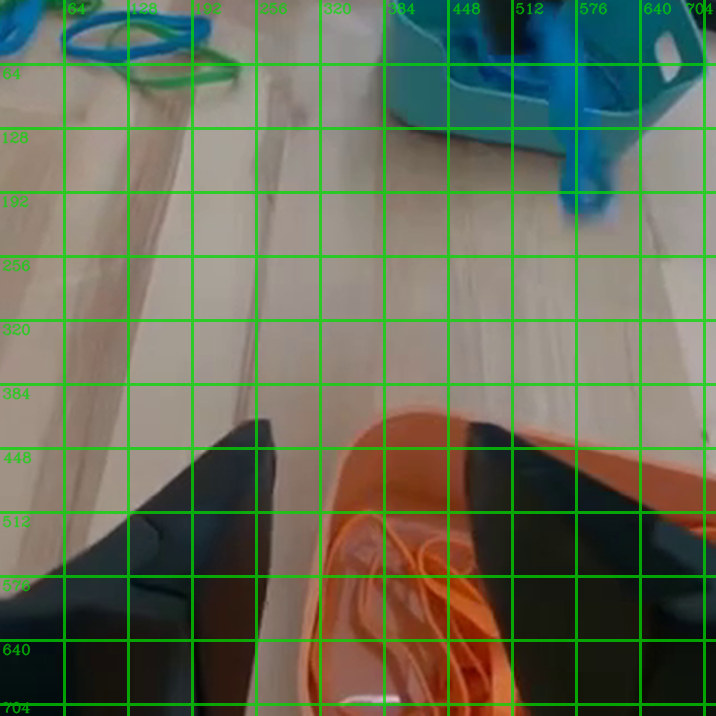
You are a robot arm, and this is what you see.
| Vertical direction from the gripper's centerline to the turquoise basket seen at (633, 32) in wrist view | up |
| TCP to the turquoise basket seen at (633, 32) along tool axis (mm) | 323 |
